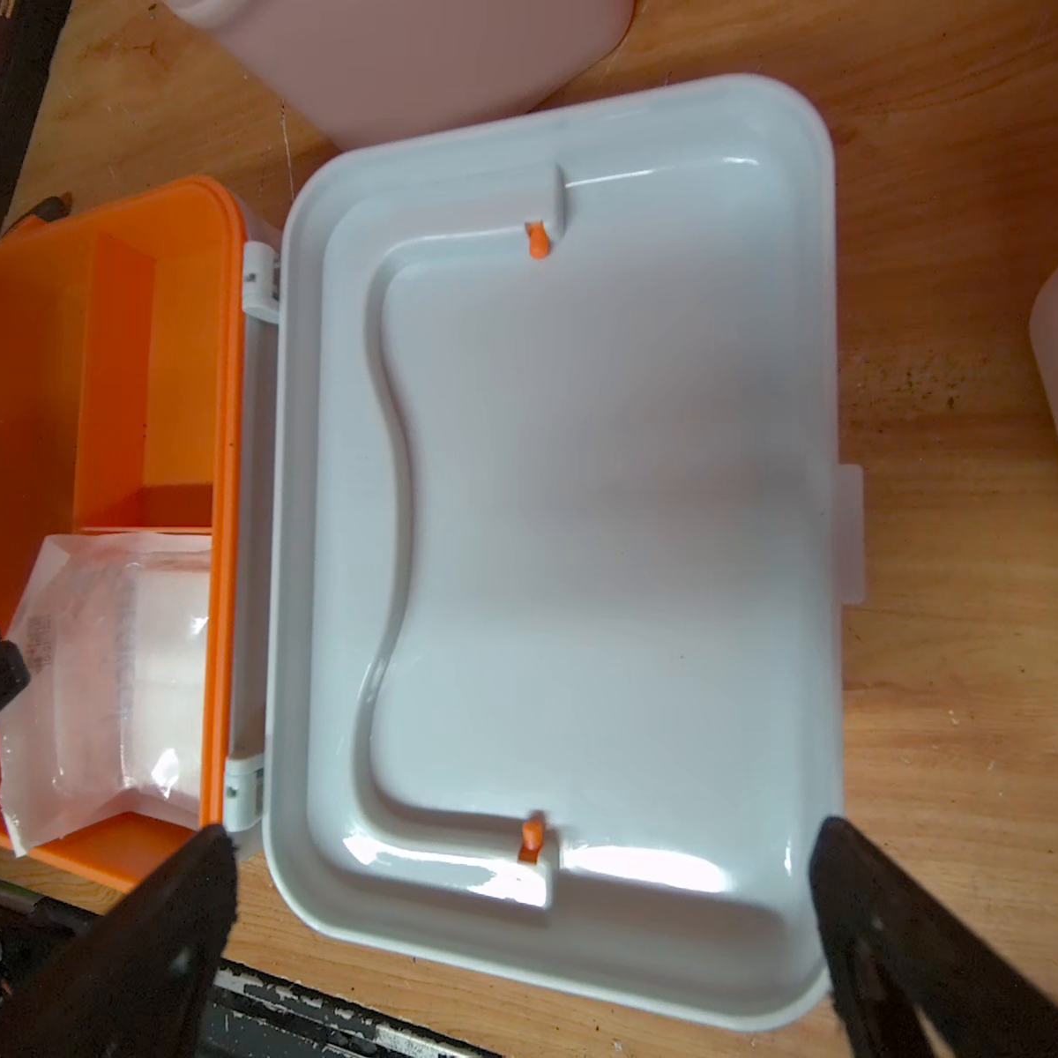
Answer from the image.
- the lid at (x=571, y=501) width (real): 16.7 centimetres
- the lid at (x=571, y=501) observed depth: 18.1 centimetres
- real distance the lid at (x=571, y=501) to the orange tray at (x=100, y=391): 19.4 centimetres
